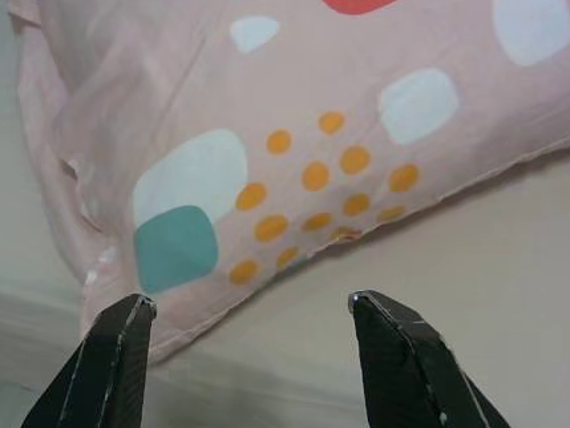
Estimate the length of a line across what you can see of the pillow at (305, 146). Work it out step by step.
Physical size ≈ 37.8 cm
Opposite edges: (29, 146), (564, 146)
Apparent size = 564 - 29 = 535 px
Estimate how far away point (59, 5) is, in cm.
40.5
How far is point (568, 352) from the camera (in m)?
0.31
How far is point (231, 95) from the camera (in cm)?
28.1
